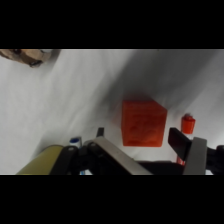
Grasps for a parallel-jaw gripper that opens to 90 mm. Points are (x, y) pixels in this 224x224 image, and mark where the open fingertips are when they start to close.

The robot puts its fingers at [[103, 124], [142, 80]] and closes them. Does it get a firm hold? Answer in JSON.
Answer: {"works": false, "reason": "slips"}

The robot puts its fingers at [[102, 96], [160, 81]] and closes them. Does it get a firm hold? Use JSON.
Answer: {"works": false, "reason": "misses"}

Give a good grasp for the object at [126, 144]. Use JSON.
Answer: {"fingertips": [[113, 122], [167, 119]]}

